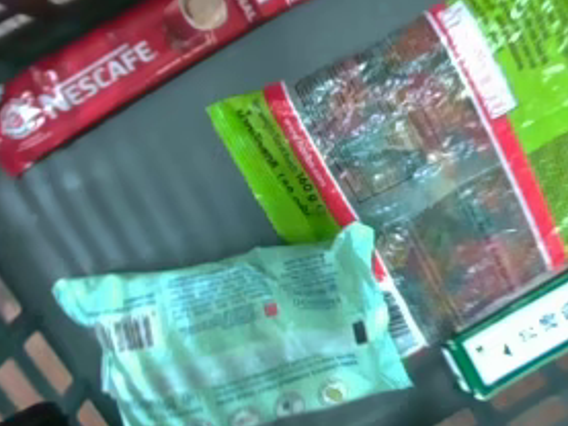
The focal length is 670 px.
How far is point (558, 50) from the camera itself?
258 mm

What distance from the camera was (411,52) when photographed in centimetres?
26.3

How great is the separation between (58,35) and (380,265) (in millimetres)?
156

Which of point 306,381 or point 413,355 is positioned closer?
point 306,381

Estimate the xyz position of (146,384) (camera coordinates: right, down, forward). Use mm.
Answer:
(-53, 68, 281)

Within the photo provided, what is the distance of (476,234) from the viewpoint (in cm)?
27.7

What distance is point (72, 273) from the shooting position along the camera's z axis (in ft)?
0.995

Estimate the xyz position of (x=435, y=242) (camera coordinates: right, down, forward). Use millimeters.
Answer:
(65, 13, 279)

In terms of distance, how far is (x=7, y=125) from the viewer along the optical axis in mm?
278

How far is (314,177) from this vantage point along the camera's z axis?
0.912 ft

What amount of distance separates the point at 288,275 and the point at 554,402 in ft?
0.411

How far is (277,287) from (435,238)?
69mm

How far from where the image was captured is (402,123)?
267 mm

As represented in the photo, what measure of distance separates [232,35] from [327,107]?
47 millimetres

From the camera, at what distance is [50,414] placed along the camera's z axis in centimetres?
9.7

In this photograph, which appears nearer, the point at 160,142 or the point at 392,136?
the point at 392,136

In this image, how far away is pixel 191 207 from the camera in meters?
0.298

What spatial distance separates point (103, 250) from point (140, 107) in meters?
0.063

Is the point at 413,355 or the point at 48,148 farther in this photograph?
the point at 413,355

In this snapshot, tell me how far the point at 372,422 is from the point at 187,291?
0.111 metres

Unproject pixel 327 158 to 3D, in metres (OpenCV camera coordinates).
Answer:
(0.018, -0.022, 0.274)
